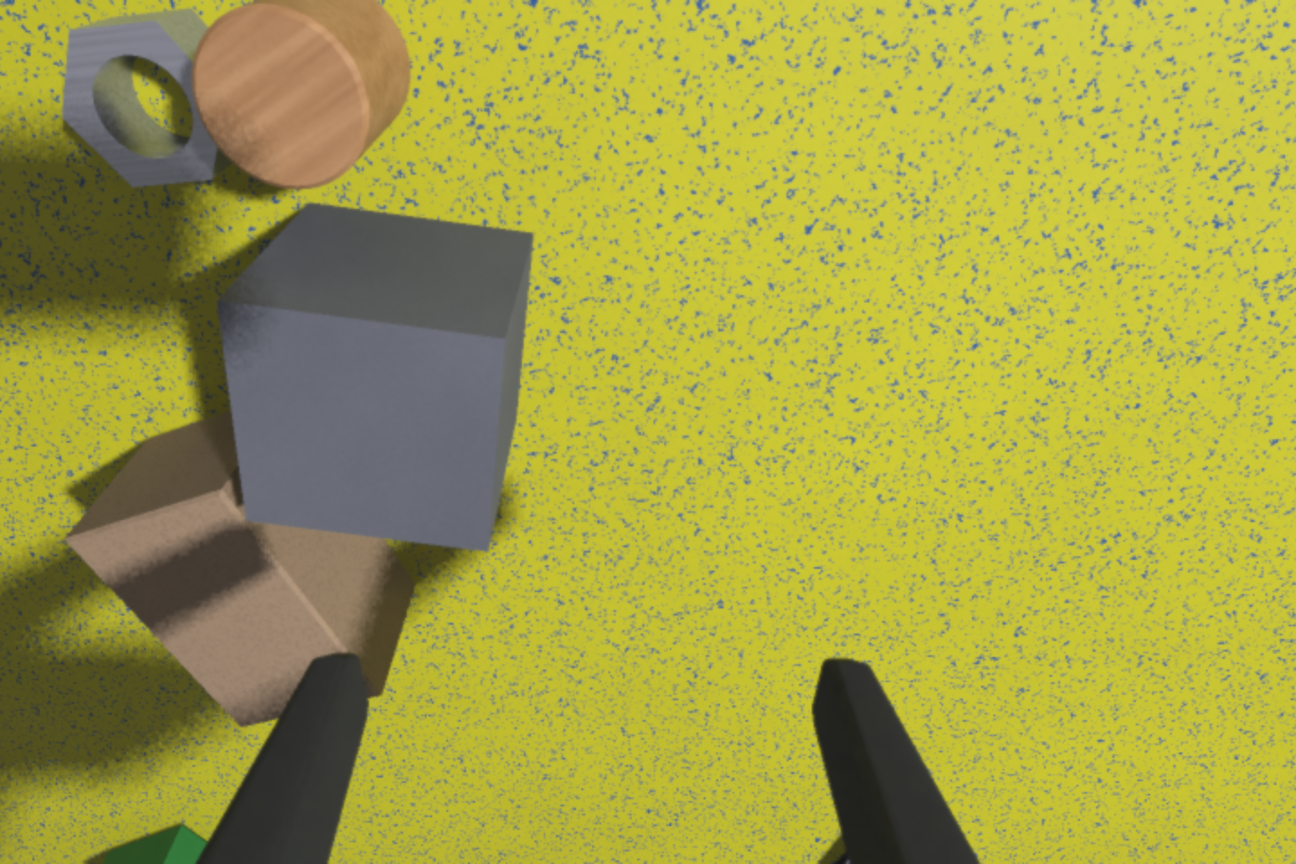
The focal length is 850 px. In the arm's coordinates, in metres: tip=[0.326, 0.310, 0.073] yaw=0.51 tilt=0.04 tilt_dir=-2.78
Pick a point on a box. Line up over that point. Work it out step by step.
Box: pixel (238, 575)
Going straight down, the gripper lands at: (608, 357)
Error right in the picture: about -0.073 m
Error up in the picture: about -0.032 m
Picture right, in the arm's axes = (cos(yaw), sin(yaw)) = (cos(0.51), sin(0.51)) = (0.873, 0.488)
Picture up, in the arm's axes = (-sin(yaw), cos(yaw)) = (-0.488, 0.873)
Move = error right * picture right + error up * picture up = -0.073 * (0.873, 0.488) + (-0.032) * (-0.488, 0.873) = (-0.048, -0.064) m
New position = tip + move = (0.326, 0.310) + (-0.048, -0.064) = (0.278, 0.246) m
Length of the move = sqrt((-0.048)^2 + (-0.064)^2) = 0.080 m
Already lined up (within 0.02 m)? 0.080 >= 0.02, so no
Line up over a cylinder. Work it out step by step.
Cylinder: pixel (299, 87)
Going straight down, the gripper lands at: (608, 357)
Error right in the picture: about -0.046 m
Error up in the picture: about 0.060 m
Picture right, in the arm's axes = (cos(yaw), sin(yaw)) = (cos(0.51), sin(0.51)) = (0.873, 0.488)
Picture up, in the arm's axes = (-sin(yaw), cos(yaw)) = (-0.488, 0.873)
Move = error right * picture right + error up * picture up = -0.046 * (0.873, 0.488) + 0.060 * (-0.488, 0.873) = (-0.069, 0.030) m
New position = tip + move = (0.326, 0.310) + (-0.069, 0.030) = (0.257, 0.340) m
Length of the move = sqrt((-0.069)^2 + 0.030^2) = 0.075 m
Already lined up (within 0.02 m)? 0.075 >= 0.02, so no
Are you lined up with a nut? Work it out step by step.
Nut: pixel (117, 105)
Going straight down, the gripper lands at: (608, 357)
Error right in the picture: about -0.088 m
Error up in the picture: about 0.052 m
Picture right, in the arm's axes = (cos(yaw), sin(yaw)) = (cos(0.51), sin(0.51)) = (0.873, 0.488)
Picture up, in the arm's axes = (-sin(yaw), cos(yaw)) = (-0.488, 0.873)
Move = error right * picture right + error up * picture up = -0.088 * (0.873, 0.488) + 0.052 * (-0.488, 0.873) = (-0.102, 0.002) m
New position = tip + move = (0.326, 0.310) + (-0.102, 0.002) = (0.224, 0.312) m
Length of the move = sqrt((-0.102)^2 + 0.002^2) = 0.102 m
Lined up (within 0.02 m)? 0.102 >= 0.02, so no
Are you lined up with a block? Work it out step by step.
Block: pixel (378, 373)
Going straight down, the gripper lands at: (608, 357)
Error right in the picture: about -0.035 m
Error up in the picture: about 0.021 m
Picture right, in the arm's axes = (cos(yaw), sin(yaw)) = (cos(0.51), sin(0.51)) = (0.873, 0.488)
Picture up, in the arm's axes = (-sin(yaw), cos(yaw)) = (-0.488, 0.873)
Move = error right * picture right + error up * picture up = -0.035 * (0.873, 0.488) + 0.021 * (-0.488, 0.873) = (-0.041, 0.001) m
New position = tip + move = (0.326, 0.310) + (-0.041, 0.001) = (0.285, 0.311) m
Length of the move = sqrt((-0.041)^2 + 0.001^2) = 0.041 m
Lined up (within 0.02 m)? 0.041 >= 0.02, so no
